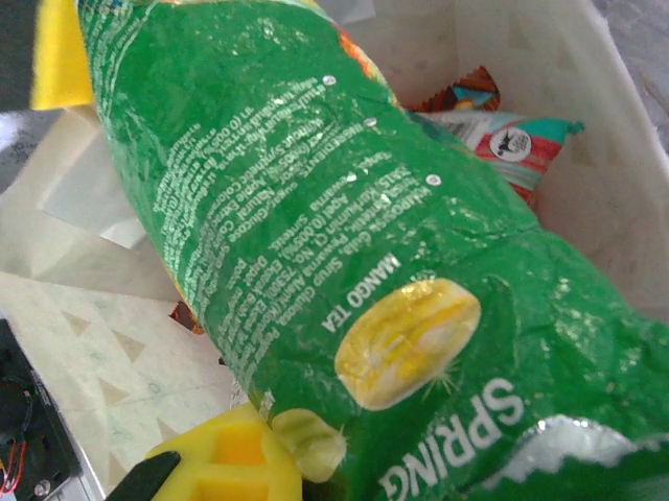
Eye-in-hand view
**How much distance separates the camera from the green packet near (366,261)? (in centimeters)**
6 centimeters

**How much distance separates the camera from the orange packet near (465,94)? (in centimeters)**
17 centimeters

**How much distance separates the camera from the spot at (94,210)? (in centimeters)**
15 centimeters

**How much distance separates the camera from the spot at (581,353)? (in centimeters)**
5 centimeters

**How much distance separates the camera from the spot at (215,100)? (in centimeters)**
7 centimeters

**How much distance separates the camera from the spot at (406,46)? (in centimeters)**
17 centimeters

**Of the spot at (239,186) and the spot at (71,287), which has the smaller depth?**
the spot at (239,186)

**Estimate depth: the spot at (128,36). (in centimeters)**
8 centimeters

